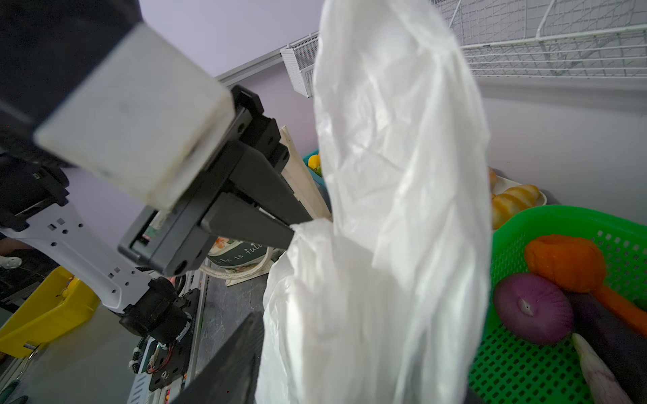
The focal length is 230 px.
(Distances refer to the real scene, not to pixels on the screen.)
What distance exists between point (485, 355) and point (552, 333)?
0.078 meters

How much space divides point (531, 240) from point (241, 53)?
2.333 feet

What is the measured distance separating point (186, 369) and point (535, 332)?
22.18 inches

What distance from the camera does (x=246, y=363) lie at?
0.076m

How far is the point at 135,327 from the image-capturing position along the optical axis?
0.424 meters

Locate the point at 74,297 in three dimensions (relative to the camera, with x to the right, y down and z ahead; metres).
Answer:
(-0.720, 0.275, 0.646)

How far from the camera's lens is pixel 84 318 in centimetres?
66.0

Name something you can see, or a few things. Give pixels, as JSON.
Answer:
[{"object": "white plastic bag", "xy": [403, 209]}]

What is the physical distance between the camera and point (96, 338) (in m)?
0.594

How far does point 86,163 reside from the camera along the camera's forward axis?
2.11 inches

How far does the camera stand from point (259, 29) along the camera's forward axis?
23.26 inches

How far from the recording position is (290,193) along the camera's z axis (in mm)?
123

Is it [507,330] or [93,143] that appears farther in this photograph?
[507,330]

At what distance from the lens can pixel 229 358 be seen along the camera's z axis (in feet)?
0.220

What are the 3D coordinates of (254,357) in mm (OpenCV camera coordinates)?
(-27, 57, 85)

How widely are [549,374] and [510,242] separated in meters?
0.142

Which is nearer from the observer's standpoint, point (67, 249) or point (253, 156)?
point (253, 156)

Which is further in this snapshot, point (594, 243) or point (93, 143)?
point (594, 243)
